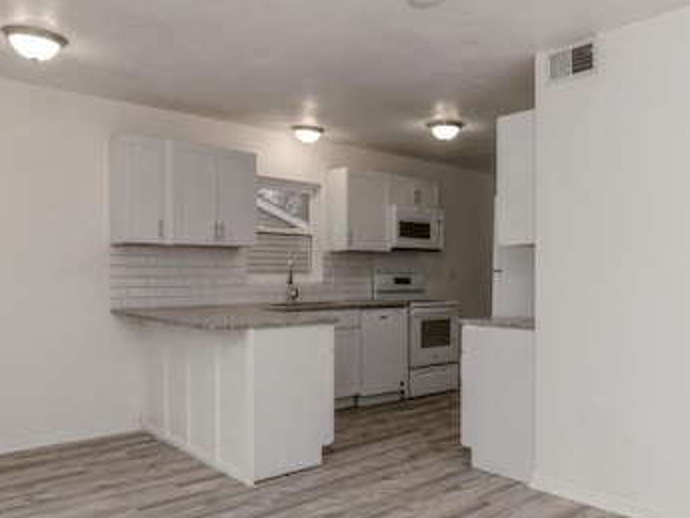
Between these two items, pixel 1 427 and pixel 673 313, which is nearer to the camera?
pixel 673 313

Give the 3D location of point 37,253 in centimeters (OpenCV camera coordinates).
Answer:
(-217, -3, 484)

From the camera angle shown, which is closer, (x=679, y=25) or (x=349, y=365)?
(x=679, y=25)

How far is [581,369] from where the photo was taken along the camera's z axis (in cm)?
336

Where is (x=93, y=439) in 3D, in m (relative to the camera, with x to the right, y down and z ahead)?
(-1.88, 1.37, 4.98)

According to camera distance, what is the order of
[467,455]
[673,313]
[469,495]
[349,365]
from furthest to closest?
1. [349,365]
2. [467,455]
3. [469,495]
4. [673,313]

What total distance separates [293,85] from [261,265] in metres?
2.00

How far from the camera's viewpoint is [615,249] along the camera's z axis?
3.23 metres

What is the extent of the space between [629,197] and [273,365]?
2.24 metres

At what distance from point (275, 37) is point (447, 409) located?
368 centimetres

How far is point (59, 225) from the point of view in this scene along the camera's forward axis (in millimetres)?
4933

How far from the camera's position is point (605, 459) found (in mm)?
3217

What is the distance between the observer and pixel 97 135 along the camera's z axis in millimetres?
5120

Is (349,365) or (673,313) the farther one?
(349,365)

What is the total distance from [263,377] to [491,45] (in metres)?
2.33

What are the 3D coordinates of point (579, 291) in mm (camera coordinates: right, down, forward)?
(1288, 176, 3392)

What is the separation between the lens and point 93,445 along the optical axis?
4.82 metres

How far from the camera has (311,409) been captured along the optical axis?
13.5ft

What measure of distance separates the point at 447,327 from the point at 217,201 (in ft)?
9.18

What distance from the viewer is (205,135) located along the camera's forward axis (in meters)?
5.65

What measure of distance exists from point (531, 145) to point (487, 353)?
132 cm

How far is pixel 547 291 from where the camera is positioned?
11.7ft

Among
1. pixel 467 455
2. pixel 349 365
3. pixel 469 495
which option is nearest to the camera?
pixel 469 495
